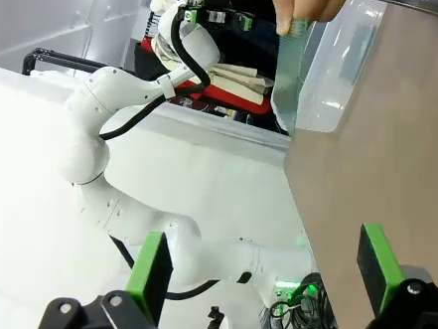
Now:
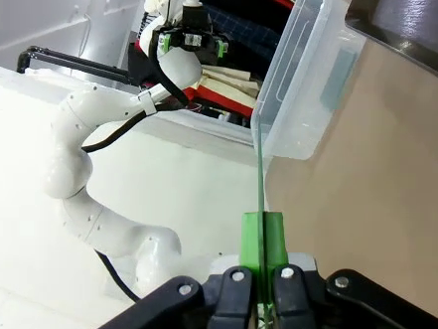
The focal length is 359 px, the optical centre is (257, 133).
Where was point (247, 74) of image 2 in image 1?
[254, 70]
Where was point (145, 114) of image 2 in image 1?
[164, 98]
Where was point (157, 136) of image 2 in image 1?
[166, 135]
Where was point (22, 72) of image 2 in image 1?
[27, 74]
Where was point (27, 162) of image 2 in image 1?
[34, 164]
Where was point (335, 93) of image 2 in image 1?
[355, 67]
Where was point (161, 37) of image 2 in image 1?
[187, 12]
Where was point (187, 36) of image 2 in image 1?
[211, 13]
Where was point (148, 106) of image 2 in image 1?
[168, 90]
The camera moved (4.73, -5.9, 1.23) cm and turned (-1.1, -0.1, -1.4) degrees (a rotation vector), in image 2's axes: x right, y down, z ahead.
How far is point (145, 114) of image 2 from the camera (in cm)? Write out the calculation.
In image 1: (164, 98)
Lens distortion: small
With the camera's turn undone = (164, 98) rotated by (1.1, 0.1, 1.4) degrees = (165, 89)
Parallax in y = 89 - 114 = -25 px
Pixels from centre = 89 - 133 = -44 px
Depth = (focal length * move down - pixels from centre * move ahead) / parallax = (359 * (-5.9) - (-44) * 1.23) / (-25) = (-2118.1 - (-54.12)) / (-25) = -2063.98 / (-25) = 82.6 cm
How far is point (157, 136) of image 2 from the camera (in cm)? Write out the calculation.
In image 1: (166, 135)
Lens distortion: small
With the camera's turn undone = (166, 135) rotated by (1.1, 0.1, 1.4) degrees = (167, 126)
Parallax in x = 167 - 157 = 10 px
Pixels from centre = 167 - 257 = -90 px
Depth = (focal length * move right - pixels from centre * move ahead) / parallax = (359 * 4.73 - (-90) * 1.23) / 10 = (1698.07 - (-110.7)) / 10 = 1808.77 / 10 = 180.9 cm
